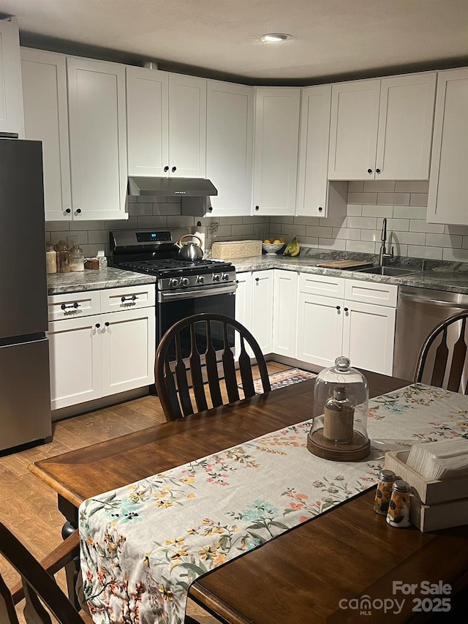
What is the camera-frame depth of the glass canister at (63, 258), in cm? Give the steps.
Edge pixels: (61, 240), (65, 272)
Physical size across the line of sight ≈ 22.3 cm
Size in pixels = √((65 − 61)² + (272 − 240)²) = 32 px
Focal length ≈ 610 px
Depth = focal length × physical size ÷ size in pixels = 610 × 22.3 ÷ 32 = 425.1 cm
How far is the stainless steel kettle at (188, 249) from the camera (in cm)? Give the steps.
Edge pixels: (190, 234), (190, 261)
Physical size across the line of sight ≈ 21.5 cm
Size in pixels = 261 − 234 = 27 px
Depth = focal length × physical size ÷ size in pixels = 610 × 21.5 ÷ 27 = 485.7 cm
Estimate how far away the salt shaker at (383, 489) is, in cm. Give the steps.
Edge pixels: (389, 470), (377, 514)
Physical size across the line of sight ≈ 10.3 cm
Size in pixels = √((389 − 377)² + (514 − 470)²) = 46 px
Depth = focal length × physical size ÷ size in pixels = 610 × 10.3 ÷ 46 = 136.6 cm
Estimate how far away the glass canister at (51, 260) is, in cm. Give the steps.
Edge pixels: (50, 242), (51, 274)
Physical size across the line of sight ≈ 21.5 cm
Size in pixels = √((51 − 50)² + (274 − 242)²) = 32 px
Depth = focal length × physical size ÷ size in pixels = 610 × 21.5 ÷ 32 = 409.8 cm
